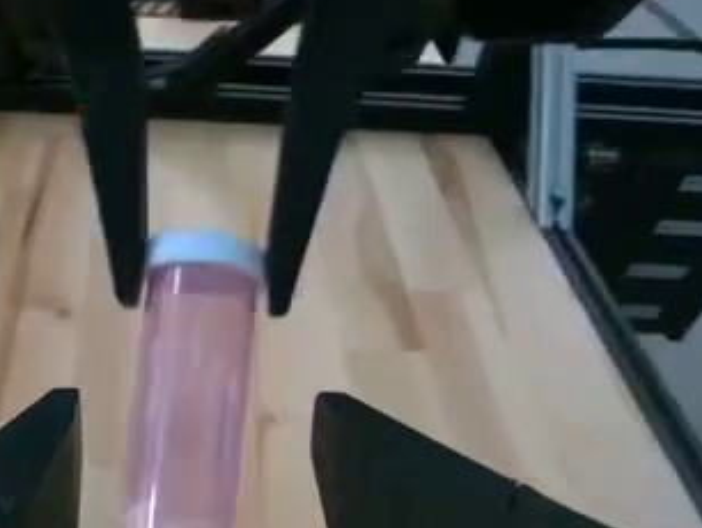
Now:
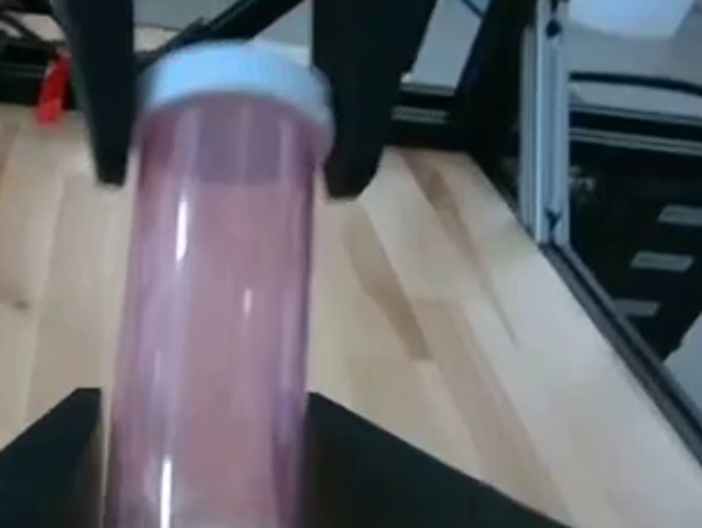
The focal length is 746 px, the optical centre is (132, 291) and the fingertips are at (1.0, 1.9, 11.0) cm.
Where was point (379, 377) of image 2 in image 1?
[376, 369]
